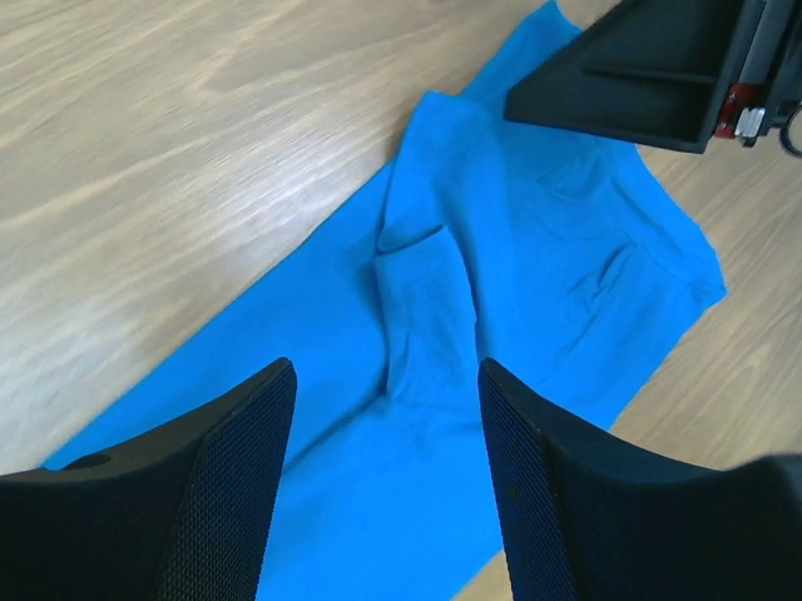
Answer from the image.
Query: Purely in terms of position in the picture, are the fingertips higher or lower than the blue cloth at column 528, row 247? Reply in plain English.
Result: The fingertips are lower in the picture.
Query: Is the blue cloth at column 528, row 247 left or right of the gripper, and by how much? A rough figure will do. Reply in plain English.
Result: Roughly 8 centimeters to the right.
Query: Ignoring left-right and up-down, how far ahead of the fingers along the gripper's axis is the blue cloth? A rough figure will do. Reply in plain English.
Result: Looks like 13 centimeters.
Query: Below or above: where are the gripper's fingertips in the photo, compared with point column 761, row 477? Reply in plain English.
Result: The gripper's fingertips appear above point column 761, row 477 in the photo.
